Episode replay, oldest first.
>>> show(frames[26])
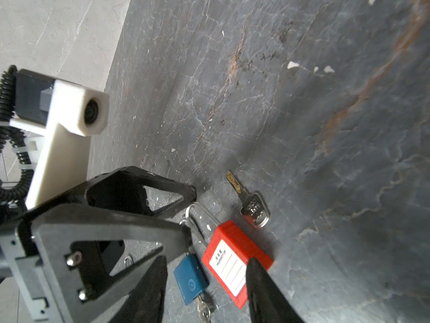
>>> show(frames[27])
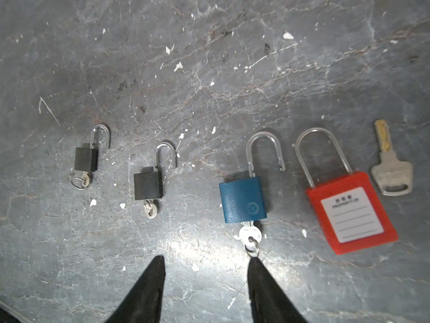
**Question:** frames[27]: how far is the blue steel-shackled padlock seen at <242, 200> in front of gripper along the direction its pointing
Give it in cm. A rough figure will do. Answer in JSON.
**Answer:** {"value_cm": 7}

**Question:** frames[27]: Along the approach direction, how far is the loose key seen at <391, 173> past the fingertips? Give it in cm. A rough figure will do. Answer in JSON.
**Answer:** {"value_cm": 5}

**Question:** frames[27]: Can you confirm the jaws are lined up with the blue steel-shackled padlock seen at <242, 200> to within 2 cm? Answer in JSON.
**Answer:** {"value": false}

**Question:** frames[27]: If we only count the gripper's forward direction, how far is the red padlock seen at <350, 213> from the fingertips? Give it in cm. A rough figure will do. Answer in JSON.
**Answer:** {"value_cm": 3}

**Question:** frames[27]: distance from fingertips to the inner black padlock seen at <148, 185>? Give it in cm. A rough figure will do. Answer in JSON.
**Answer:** {"value_cm": 12}

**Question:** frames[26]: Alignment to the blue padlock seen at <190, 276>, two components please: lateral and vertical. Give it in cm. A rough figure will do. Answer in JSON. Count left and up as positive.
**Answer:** {"left_cm": 1, "up_cm": -10}

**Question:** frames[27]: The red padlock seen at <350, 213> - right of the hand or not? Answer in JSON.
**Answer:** {"value": true}

